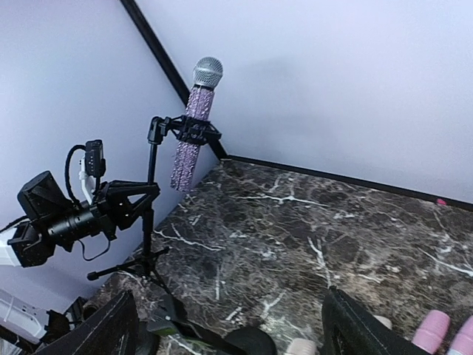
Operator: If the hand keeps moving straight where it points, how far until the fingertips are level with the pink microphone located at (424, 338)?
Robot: 49 mm in the pointing direction.
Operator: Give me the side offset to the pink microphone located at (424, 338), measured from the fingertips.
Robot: Roughly 267 mm right.
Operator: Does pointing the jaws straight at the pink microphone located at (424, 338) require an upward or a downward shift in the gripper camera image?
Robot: Down, in its own frame.
